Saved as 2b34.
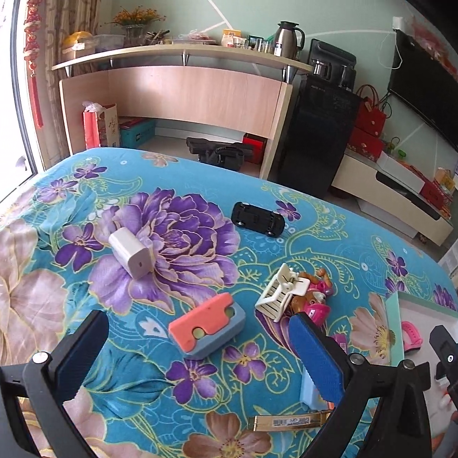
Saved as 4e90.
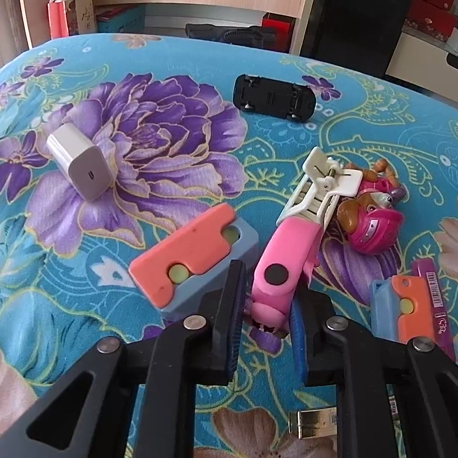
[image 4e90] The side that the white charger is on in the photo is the left.
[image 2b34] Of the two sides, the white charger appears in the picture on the left.
